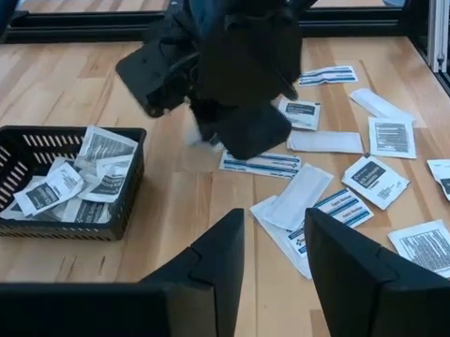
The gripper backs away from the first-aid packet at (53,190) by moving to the right.
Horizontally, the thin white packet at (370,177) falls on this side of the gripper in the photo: right
